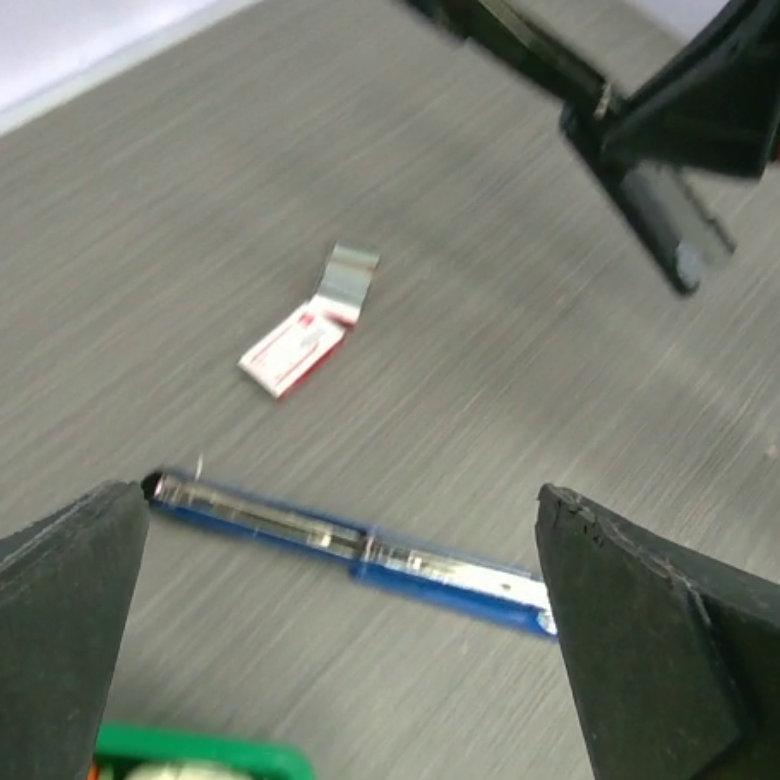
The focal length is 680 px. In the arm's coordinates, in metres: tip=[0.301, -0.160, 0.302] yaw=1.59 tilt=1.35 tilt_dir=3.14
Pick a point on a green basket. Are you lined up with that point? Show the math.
Green basket: pixel (282, 775)
Spot straight below the gripper: (298, 662)
Offset right in the image: about -0.007 m
Offset up in the image: about -0.059 m
Image right, in the arm's axes = (cos(yaw), sin(yaw)) = (cos(1.59), sin(1.59)) = (-0.019, 1.000)
Image up, in the arm's axes = (-sin(yaw), cos(yaw)) = (-1.000, -0.019)
Move = offset right * image right + offset up * image up = -0.007 * (-0.019, 1.000) + (-0.059) * (-1.000, -0.019) = (0.059, -0.006) m
Target = tip + move = (0.301, -0.160) + (0.059, -0.006) = (0.360, -0.166) m
Length of the move = sqrt(0.059^2 + (-0.006)^2) = 0.059 m
Lined up (within 0.02 m)? 0.059 >= 0.02, so no
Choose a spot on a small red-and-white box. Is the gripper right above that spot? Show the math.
Small red-and-white box: pixel (282, 359)
Spot straight below the gripper: (298, 662)
Offset right in the image: about -0.018 m
Offset up in the image: about 0.197 m
Image right, in the arm's axes = (cos(yaw), sin(yaw)) = (cos(1.59), sin(1.59)) = (-0.019, 1.000)
Image up, in the arm's axes = (-sin(yaw), cos(yaw)) = (-1.000, -0.019)
Move = offset right * image right + offset up * image up = -0.018 * (-0.019, 1.000) + 0.197 * (-1.000, -0.019) = (-0.197, -0.022) m
Target = tip + move = (0.301, -0.160) + (-0.197, -0.022) = (0.104, -0.182) m
Length of the move = sqrt((-0.197)^2 + (-0.022)^2) = 0.198 m
Lined up (within 0.02 m)? 0.198 >= 0.02, so no
